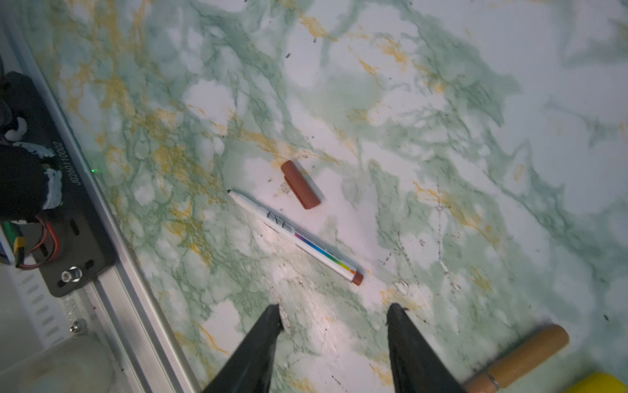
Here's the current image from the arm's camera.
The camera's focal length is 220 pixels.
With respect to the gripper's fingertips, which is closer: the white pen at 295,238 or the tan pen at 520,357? white pen
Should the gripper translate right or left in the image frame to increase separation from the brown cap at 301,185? right
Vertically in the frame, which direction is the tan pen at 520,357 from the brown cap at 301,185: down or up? down
